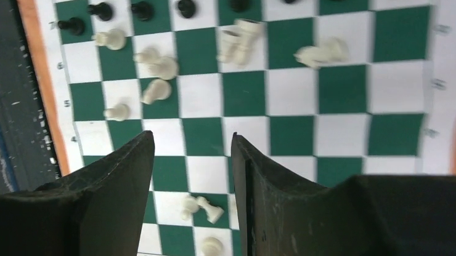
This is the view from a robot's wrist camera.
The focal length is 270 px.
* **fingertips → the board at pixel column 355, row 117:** 13.6cm.
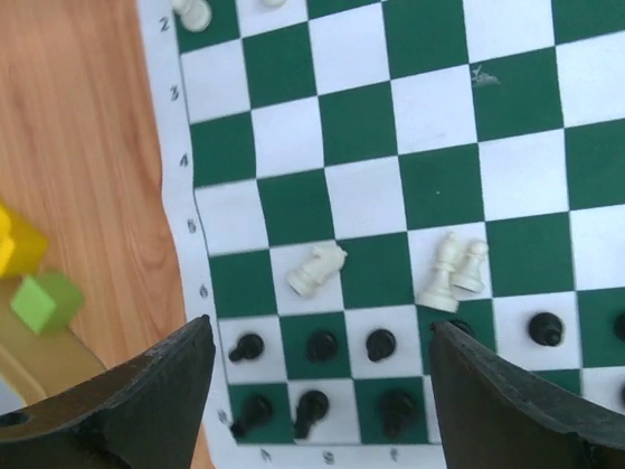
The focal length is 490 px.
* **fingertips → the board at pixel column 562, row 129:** 15.0cm.
